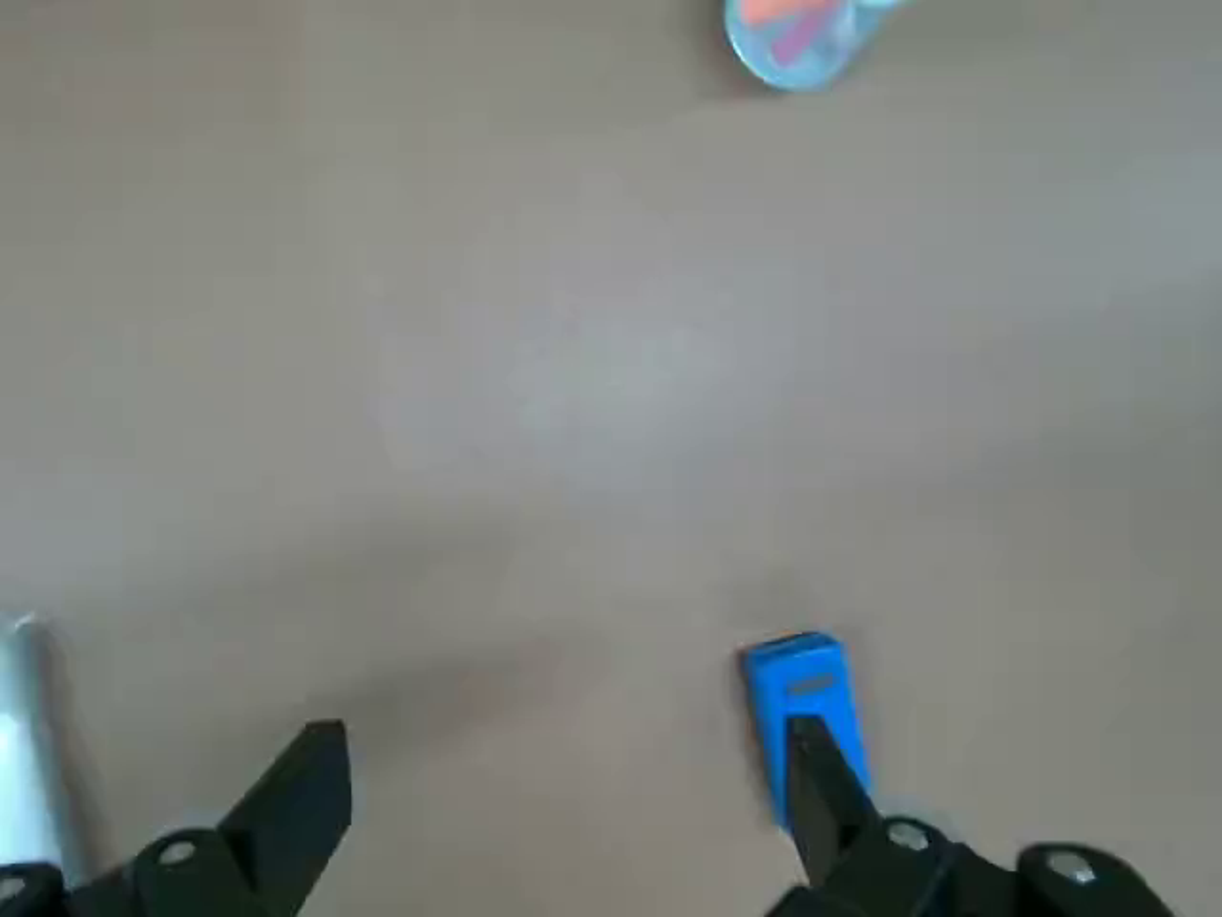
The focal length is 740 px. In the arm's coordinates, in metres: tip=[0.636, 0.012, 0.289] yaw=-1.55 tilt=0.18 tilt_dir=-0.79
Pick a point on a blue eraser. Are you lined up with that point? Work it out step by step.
Blue eraser: at (795, 677)
Going straight down, the gripper lands at: (537, 560)
Error right in the image ≈ 0.146 m
Error up in the image ≈ -0.067 m
Image right, in the arm's axes = (cos(yaw), sin(yaw)) = (cos(-1.55), sin(-1.55)) = (0.021, -1.000)
Image up, in the arm's axes = (-sin(yaw), cos(yaw)) = (1.000, 0.021)
Move = error right × image right + error up × image up = 0.146 × (0.021, -1.000) + (-0.067) × (1.000, 0.021) = (-0.064, -0.147) m
Target = tip + move = (0.636, 0.012) + (-0.064, -0.147) = (0.572, -0.135) m
Length of the move = √((-0.064)² + (-0.147)²) = 0.160 m
Lined up (within 0.02 m)? 0.160 ≥ 0.02, so no
